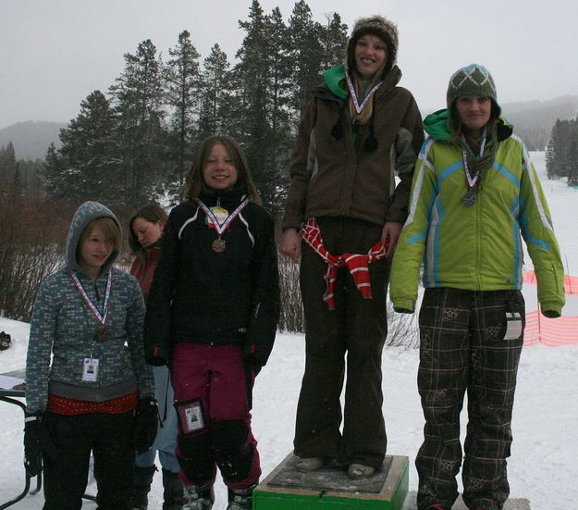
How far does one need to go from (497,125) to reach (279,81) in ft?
89.6

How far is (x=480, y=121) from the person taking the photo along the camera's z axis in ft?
9.43

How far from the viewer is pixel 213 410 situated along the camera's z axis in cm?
291

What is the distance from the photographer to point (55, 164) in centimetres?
3278

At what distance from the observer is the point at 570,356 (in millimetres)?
9703

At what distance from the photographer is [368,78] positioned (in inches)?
125

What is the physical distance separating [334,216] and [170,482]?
185 cm

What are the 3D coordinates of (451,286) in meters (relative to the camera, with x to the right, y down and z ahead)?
(0.75, 0.15, 2.82)

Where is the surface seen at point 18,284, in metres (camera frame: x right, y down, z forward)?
(-4.75, 0.52, 10.73)

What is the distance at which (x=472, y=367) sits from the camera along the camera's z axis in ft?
9.50

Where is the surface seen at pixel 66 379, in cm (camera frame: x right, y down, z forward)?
(-112, 62, 307)

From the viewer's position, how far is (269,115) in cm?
2825

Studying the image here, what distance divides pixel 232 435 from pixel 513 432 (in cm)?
403

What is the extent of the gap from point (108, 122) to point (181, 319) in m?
34.4

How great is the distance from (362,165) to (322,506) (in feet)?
5.26

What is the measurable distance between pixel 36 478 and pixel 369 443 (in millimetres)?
2775

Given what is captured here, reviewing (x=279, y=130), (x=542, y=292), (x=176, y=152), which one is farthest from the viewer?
(x=176, y=152)

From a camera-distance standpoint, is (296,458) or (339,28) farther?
(339,28)

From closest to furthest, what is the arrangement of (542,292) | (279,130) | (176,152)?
(542,292) < (279,130) < (176,152)

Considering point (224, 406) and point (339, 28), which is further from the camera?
point (339, 28)

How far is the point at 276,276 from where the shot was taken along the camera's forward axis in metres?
3.12

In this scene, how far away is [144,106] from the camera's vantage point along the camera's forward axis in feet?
125

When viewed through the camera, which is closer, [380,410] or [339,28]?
[380,410]
